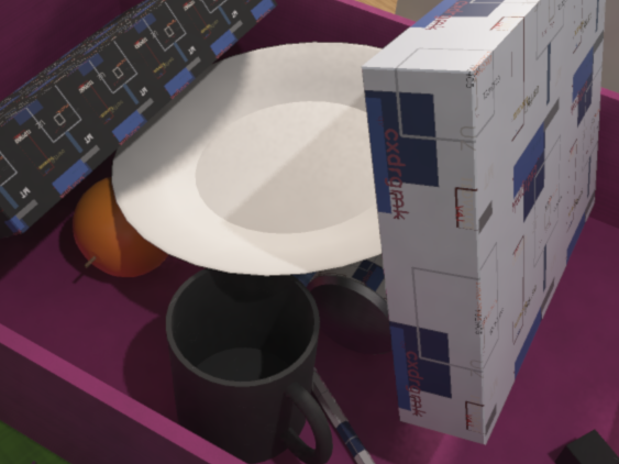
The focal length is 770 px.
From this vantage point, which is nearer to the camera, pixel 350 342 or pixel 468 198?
pixel 468 198

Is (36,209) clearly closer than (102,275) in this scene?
Yes

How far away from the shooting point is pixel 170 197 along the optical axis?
0.53m

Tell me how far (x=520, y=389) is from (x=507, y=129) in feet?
0.79

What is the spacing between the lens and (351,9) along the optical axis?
0.64 m

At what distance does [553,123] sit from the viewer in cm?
44.6

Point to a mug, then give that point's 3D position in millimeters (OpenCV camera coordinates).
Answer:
(247, 348), at (-43, 82, 539)

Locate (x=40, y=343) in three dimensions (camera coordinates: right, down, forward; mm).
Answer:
(-188, 78, 534)

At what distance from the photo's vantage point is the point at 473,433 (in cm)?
41.3

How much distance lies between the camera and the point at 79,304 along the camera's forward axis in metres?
0.56

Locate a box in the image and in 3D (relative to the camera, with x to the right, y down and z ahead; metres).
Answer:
[483, 180], at (0.077, -0.023, 0.341)

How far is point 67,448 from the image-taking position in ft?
1.52

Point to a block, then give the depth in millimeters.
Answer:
[587,461], 476 millimeters

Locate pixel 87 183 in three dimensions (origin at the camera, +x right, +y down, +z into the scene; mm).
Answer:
(-186, -41, 641)

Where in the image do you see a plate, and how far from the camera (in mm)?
(258, 164), 557 mm

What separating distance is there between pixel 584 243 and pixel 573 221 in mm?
97

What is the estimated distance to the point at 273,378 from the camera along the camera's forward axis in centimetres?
41.7

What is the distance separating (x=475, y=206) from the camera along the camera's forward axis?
1.114 feet

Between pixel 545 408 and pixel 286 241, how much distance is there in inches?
8.43

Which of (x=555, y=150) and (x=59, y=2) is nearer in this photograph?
(x=555, y=150)

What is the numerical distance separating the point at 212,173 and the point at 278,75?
11.6 centimetres
